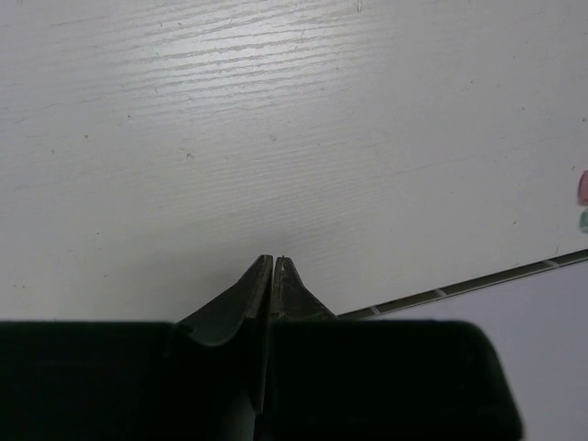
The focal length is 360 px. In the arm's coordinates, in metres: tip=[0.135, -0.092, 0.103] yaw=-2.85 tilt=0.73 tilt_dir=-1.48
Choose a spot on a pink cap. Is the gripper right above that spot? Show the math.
Pink cap: at (582, 188)
Where the gripper would land: (255, 224)
Offset right in the picture ≈ 0.248 m
Offset up in the picture ≈ 0.023 m
Picture right, in the arm's axes = (cos(yaw), sin(yaw)) = (cos(-2.85), sin(-2.85)) = (-0.958, -0.287)
Picture up, in the arm's axes = (-sin(yaw), cos(yaw)) = (0.287, -0.958)
Move = offset right × picture right + offset up × picture up = 0.248 × (-0.958, -0.287) + 0.023 × (0.287, -0.958) = (-0.231, -0.093) m
Target = tip + move = (0.135, -0.092) + (-0.231, -0.093) = (-0.096, -0.185) m
Distance to move = √((-0.231)² + (-0.093)²) = 0.249 m
Lined up (within 0.02 m)? 0.249 ≥ 0.02, so no
